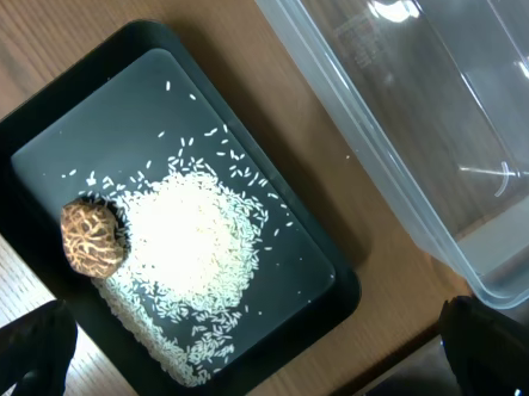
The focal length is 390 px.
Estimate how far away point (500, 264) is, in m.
0.27
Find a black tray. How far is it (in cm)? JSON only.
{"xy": [43, 143], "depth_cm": 31.2}
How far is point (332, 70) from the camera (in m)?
0.24
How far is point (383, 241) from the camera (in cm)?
33.8
